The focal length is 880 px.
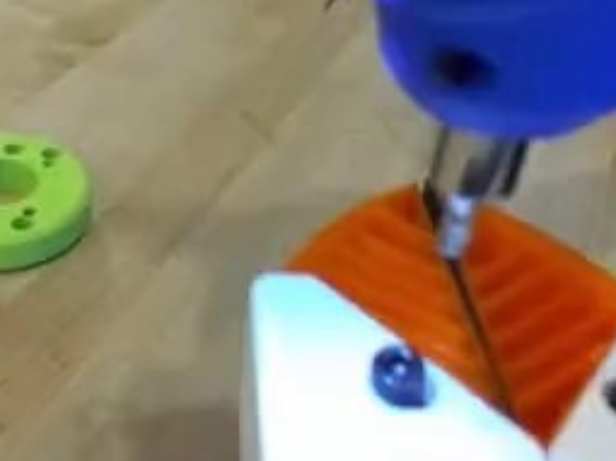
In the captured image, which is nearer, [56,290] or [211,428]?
[211,428]

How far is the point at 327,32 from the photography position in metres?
0.639

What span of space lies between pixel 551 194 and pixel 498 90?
1.435ft

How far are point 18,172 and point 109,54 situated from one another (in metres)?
0.165

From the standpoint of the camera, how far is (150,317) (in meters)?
0.389

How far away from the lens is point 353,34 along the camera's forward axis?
2.106 ft

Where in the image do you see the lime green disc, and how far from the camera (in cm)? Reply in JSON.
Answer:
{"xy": [1, 199], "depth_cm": 42.5}

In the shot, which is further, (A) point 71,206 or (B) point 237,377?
(A) point 71,206

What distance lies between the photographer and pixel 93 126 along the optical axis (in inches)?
19.59

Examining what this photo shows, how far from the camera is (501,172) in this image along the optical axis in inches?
4.41

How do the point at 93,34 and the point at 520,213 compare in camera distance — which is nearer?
the point at 520,213

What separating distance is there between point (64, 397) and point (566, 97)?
0.294m

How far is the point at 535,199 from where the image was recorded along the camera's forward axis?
1.679 feet

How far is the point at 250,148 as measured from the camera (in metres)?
0.506

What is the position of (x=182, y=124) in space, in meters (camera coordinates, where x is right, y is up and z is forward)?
(-0.075, 0.063, 0.515)

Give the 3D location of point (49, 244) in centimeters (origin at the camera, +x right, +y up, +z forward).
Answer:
(-12.0, -0.7, 39.8)

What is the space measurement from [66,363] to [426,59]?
297 millimetres

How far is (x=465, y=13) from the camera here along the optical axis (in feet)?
0.293
